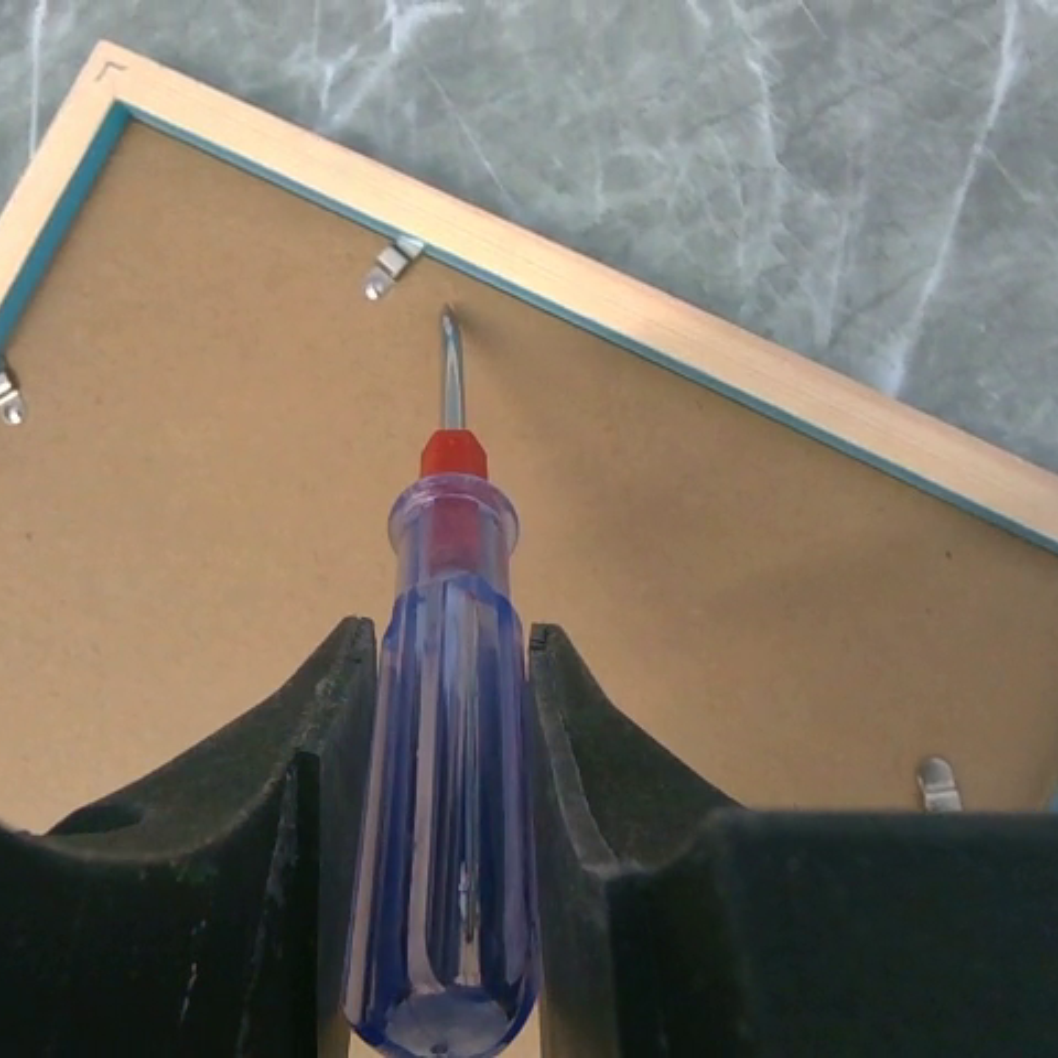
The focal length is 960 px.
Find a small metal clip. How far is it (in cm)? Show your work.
Location: (402, 252)
Edge pixels: (365, 294), (412, 238)
Span in pixels = √((412 - 365)² + (294 - 238)²) = 73 px
Physical span ≈ 2.1 cm
Distance = focal length × physical span / span in pixels = 960 × 2.1 / 73 = 27.6 cm
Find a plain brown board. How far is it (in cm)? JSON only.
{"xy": [829, 629], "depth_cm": 24.6}
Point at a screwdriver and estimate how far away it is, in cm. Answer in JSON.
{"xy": [439, 935], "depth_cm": 10.8}
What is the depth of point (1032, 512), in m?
0.24
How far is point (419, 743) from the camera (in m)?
0.13
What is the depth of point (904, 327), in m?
0.25
